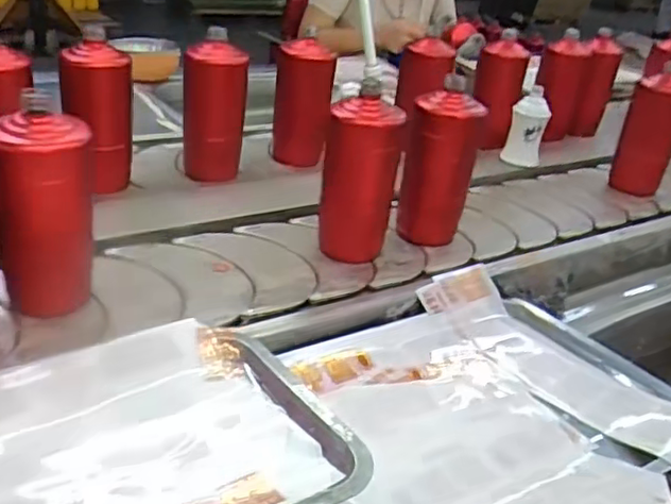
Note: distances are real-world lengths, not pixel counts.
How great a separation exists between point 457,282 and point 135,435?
0.38 meters

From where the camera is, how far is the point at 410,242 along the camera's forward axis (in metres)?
0.83

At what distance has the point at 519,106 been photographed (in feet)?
3.45

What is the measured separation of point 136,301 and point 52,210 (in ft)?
0.40

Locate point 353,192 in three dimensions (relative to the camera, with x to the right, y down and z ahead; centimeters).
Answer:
(1.9, -6.3, 73.6)

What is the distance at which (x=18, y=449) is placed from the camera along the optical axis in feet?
1.39

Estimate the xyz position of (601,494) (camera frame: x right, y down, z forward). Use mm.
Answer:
(184, 168, 481)

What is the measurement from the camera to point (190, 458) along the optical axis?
0.44 m

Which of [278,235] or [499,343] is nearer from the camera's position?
[499,343]

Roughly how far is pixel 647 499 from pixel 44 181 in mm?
515

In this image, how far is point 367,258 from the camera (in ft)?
2.48

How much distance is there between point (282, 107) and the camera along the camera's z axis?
3.195 feet

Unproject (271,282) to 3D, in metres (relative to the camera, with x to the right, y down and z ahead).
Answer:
(-0.066, 0.031, 0.707)

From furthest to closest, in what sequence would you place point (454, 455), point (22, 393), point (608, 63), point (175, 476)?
point (608, 63), point (454, 455), point (22, 393), point (175, 476)

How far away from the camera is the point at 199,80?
0.88 meters

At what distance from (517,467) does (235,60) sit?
59.7 centimetres

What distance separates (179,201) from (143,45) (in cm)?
61.4

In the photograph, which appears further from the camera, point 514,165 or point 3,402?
point 514,165

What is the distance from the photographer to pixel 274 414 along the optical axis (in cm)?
48.2

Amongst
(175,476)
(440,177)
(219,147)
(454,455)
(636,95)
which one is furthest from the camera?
(636,95)

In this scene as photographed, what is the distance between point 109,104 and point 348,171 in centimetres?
31.5

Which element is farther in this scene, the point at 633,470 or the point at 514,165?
the point at 514,165

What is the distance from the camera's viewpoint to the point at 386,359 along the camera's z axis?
0.64m
